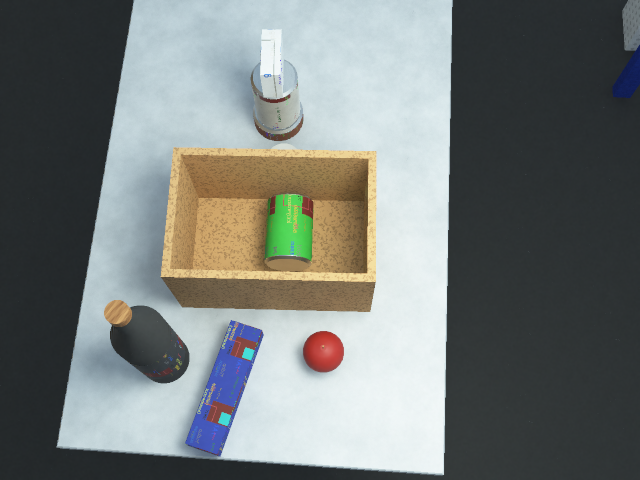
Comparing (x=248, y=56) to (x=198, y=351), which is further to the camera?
(x=248, y=56)

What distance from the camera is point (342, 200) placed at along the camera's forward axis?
1331mm

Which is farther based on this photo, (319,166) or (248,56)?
(248,56)

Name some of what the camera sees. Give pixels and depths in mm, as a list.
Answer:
- bottle (147,341): 1045 mm
- box (225,388): 1198 mm

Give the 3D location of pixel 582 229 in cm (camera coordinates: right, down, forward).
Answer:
(69.8, -2.8, 213.1)

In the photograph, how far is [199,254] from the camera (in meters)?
1.305

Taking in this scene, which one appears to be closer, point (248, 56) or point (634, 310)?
point (248, 56)

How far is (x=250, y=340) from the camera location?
48.09 inches

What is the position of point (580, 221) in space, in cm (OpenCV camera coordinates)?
(69.5, -4.9, 213.9)

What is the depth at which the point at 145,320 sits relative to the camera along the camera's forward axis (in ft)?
3.409

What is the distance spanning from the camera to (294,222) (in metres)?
1.243

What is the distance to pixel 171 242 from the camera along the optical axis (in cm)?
113.5

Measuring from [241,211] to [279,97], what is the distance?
0.675 ft

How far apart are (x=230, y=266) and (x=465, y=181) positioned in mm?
1056

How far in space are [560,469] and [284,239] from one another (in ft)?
3.584

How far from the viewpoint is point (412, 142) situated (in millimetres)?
1369

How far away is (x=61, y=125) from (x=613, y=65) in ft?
5.178

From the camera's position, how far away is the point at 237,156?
1181 millimetres
